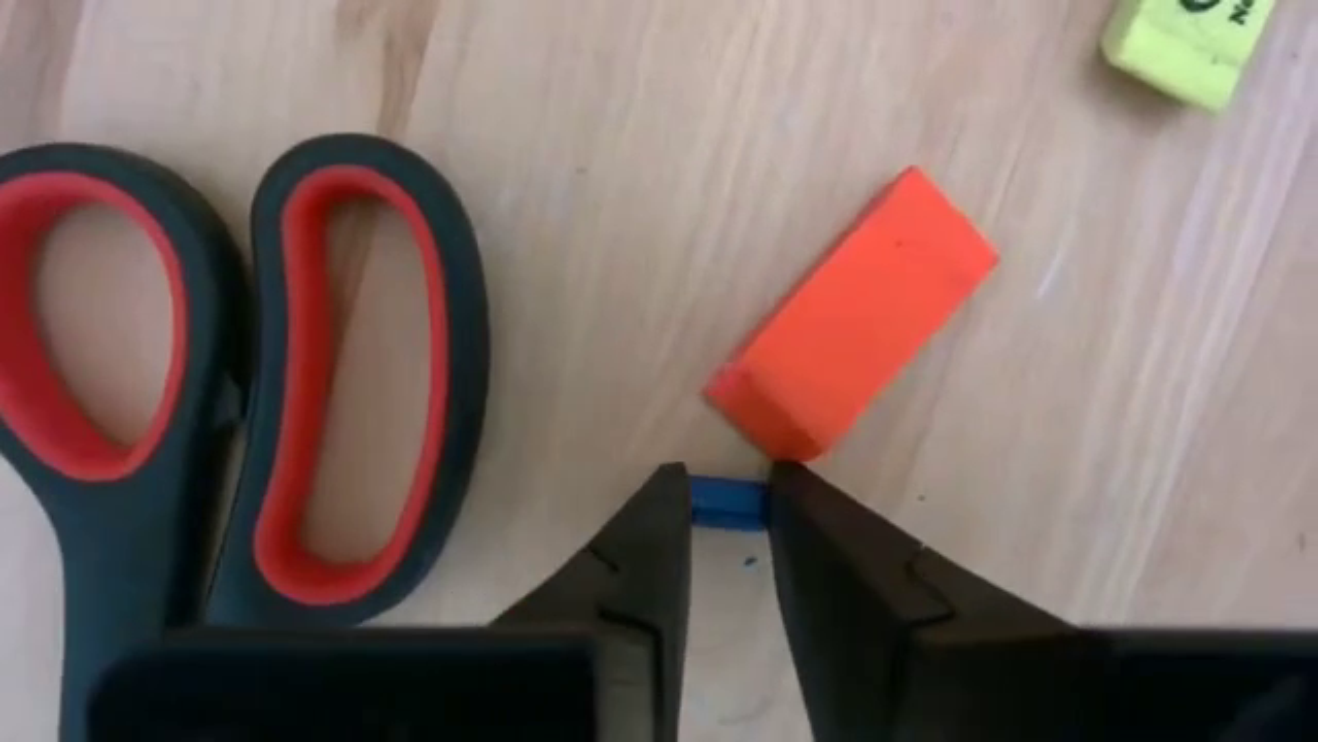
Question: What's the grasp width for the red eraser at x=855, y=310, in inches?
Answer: Approx. 0.8 inches

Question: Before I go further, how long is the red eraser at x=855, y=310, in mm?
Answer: Approx. 45 millimeters

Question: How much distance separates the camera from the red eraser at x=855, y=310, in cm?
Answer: Approx. 9.7 centimeters

